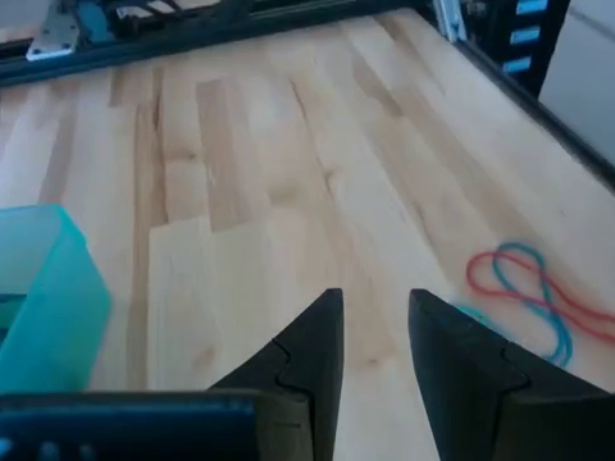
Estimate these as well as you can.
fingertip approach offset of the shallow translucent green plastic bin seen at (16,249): 11.7 cm.
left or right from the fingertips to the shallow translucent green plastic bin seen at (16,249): Left.
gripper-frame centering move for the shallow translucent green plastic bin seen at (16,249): Left by 19.3 cm / down by 3.1 cm.
